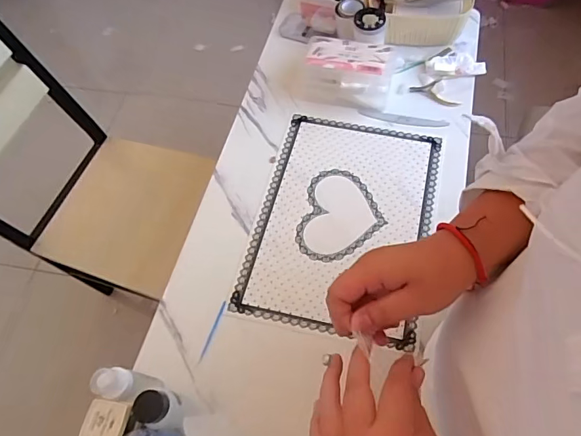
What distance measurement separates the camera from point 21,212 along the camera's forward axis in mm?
1128

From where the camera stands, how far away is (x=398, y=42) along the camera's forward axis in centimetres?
87.8

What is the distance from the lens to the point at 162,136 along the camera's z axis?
5.901 ft

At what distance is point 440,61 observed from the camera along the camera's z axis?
32.87 inches

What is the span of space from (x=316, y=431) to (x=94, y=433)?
31.5 cm

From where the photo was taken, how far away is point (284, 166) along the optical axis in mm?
802

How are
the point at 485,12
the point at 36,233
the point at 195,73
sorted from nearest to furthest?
the point at 36,233, the point at 485,12, the point at 195,73

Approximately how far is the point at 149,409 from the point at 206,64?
1805 mm

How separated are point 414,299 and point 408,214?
386 millimetres

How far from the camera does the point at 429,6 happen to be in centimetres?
81.3

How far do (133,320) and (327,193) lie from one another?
1.127m

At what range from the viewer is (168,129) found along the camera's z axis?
1.790m

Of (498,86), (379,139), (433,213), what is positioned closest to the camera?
(433,213)

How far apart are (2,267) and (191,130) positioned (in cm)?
79.2

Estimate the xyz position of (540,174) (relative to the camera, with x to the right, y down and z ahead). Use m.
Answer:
(0.221, -0.039, 0.367)

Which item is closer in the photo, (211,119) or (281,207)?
(281,207)

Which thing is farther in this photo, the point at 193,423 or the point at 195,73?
the point at 195,73

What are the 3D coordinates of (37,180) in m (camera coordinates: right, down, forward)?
(-0.605, -0.096, 1.149)

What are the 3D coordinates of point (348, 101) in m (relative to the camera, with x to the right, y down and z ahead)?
(0.113, -0.225, 0.832)

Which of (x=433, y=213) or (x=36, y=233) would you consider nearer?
(x=433, y=213)

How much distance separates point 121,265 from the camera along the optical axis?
112.4 centimetres

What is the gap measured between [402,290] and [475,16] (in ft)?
2.578

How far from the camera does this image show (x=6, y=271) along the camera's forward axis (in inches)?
65.04
